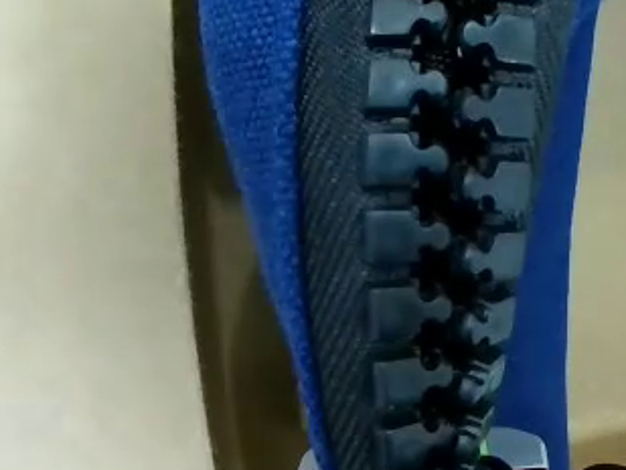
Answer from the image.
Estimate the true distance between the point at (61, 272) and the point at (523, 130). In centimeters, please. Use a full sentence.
The distance separating the point at (61, 272) and the point at (523, 130) is roughly 10.4cm.
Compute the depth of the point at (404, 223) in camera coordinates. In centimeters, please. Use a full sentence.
The estimated depth of the point at (404, 223) from the camera is 7.2cm.
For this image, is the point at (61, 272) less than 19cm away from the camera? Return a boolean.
True
